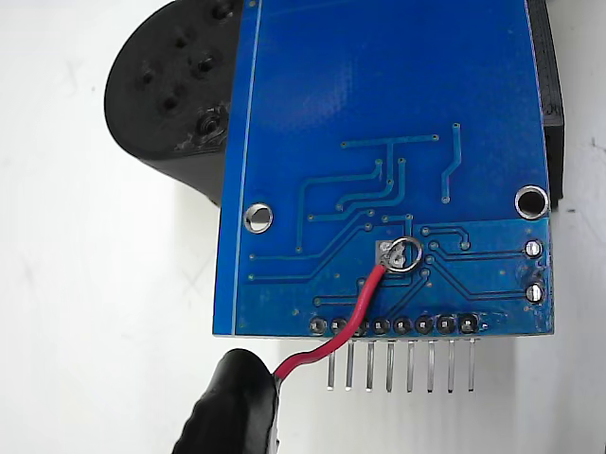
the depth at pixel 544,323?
Looks like 13.9 cm.
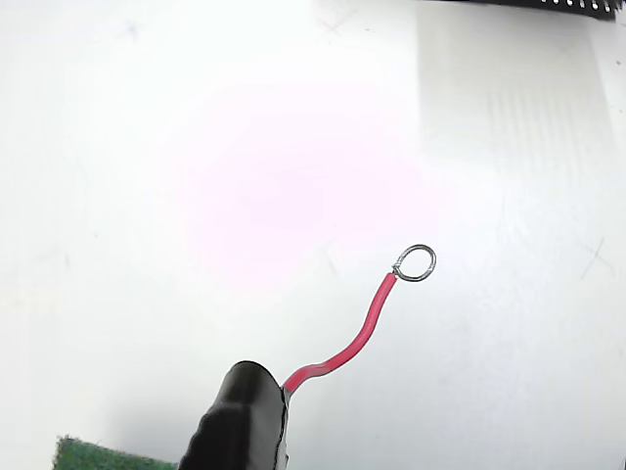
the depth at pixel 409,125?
Looks like 27.6 cm.
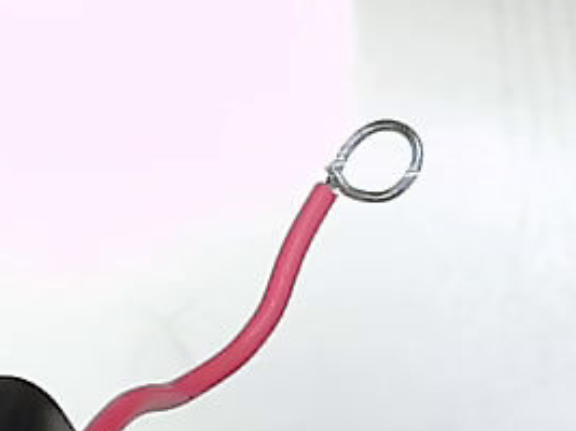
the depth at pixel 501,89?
Looks like 30.0 cm.
